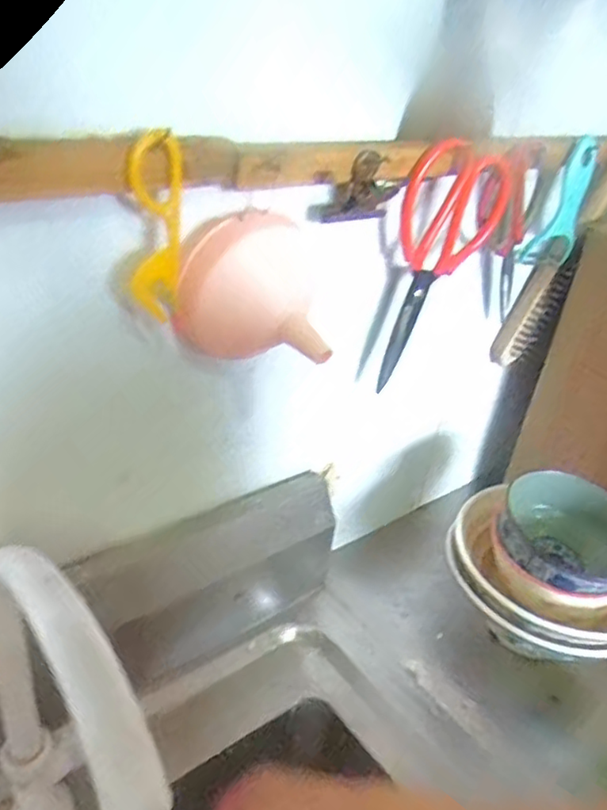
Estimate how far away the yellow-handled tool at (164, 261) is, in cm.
37.4
